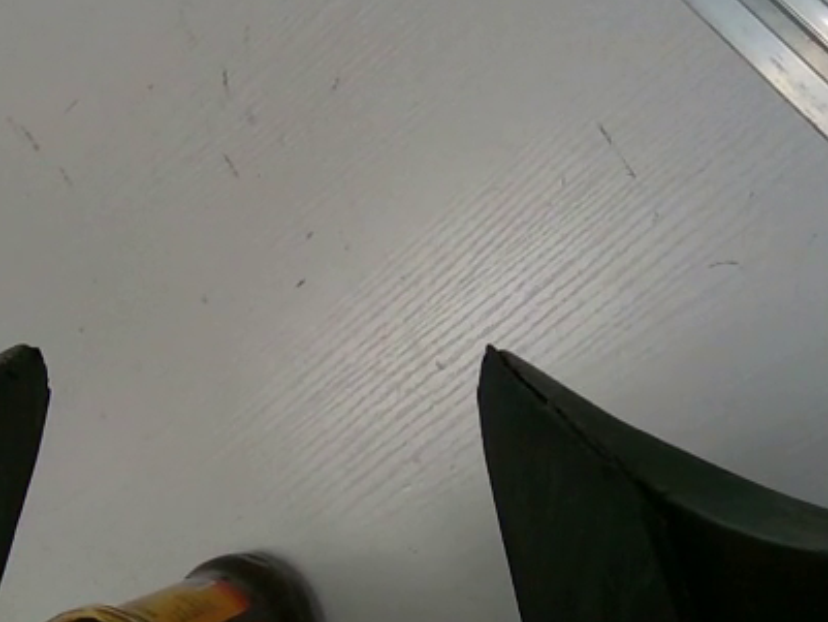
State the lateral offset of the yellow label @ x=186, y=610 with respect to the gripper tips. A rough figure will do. 3 centimetres to the left
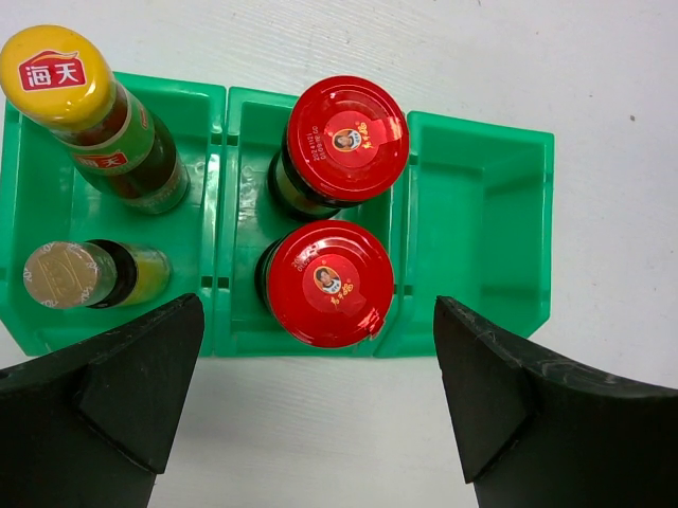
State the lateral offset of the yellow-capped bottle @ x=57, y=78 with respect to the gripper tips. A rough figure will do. 9 centimetres to the left
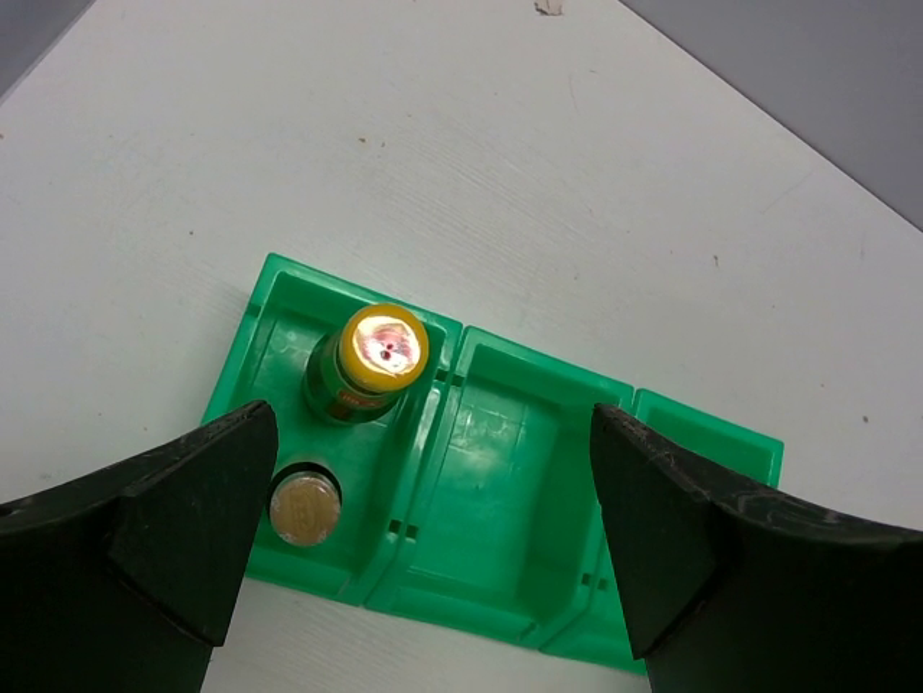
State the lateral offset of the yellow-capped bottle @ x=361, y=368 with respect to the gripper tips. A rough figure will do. 3 centimetres to the left
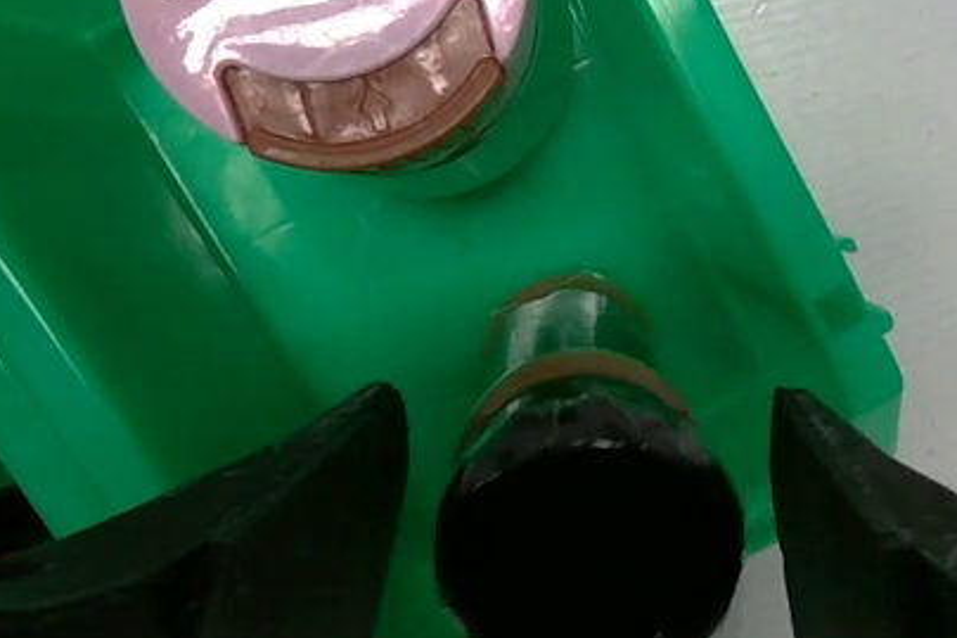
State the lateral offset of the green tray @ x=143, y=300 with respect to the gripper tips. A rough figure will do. 8 centimetres to the left
